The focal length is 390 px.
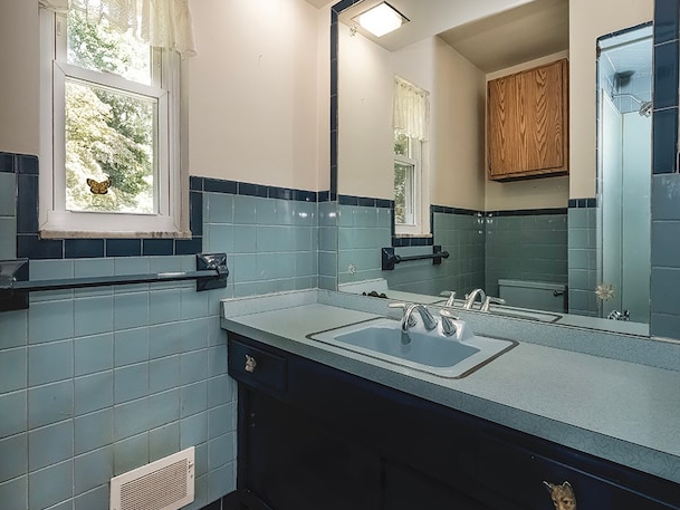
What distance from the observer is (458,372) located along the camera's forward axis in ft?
3.31

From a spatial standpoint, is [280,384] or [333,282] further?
[333,282]

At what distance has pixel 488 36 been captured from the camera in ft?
5.10

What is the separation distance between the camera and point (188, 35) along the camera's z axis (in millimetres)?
1470

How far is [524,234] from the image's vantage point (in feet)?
4.86

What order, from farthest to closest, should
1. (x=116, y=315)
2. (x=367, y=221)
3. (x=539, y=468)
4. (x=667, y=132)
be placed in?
(x=367, y=221)
(x=116, y=315)
(x=667, y=132)
(x=539, y=468)

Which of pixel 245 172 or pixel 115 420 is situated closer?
pixel 115 420

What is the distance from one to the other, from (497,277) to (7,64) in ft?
5.82

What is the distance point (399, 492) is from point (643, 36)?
1.47 metres

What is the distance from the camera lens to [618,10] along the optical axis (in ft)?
3.90

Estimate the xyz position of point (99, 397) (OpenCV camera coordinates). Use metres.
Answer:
(-0.83, 0.49, 1.34)

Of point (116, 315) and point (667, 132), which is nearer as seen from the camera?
point (667, 132)

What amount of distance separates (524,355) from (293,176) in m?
1.29

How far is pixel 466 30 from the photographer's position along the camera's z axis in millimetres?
1617

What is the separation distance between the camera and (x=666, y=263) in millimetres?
1057

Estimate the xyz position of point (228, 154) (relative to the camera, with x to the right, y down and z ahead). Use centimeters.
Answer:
(-48, -43, 166)

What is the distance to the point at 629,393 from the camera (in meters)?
0.89

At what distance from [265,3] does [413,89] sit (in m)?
0.78

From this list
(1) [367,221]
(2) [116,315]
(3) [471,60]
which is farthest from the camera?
(1) [367,221]

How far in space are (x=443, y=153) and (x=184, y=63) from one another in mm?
1138

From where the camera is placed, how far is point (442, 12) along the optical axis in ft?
5.49

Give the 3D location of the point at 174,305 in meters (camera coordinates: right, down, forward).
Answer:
(-0.64, 0.19, 1.50)

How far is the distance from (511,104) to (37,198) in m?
1.71
